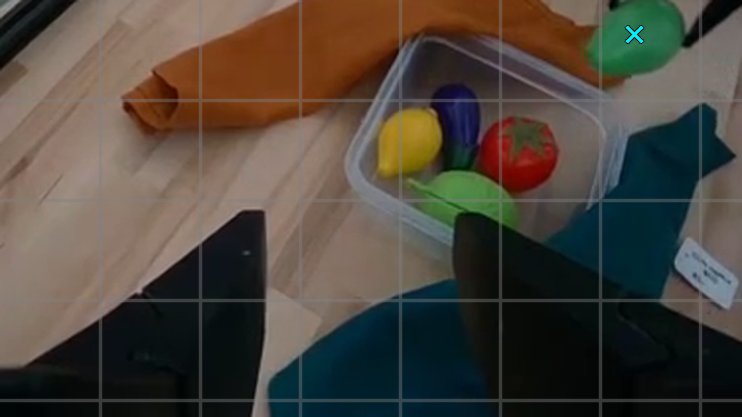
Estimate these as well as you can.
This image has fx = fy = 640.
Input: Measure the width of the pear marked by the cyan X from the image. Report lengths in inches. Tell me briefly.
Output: I'd put it at 2.3 inches.
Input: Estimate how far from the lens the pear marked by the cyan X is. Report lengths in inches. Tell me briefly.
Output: Its depth is about 15.1 inches.
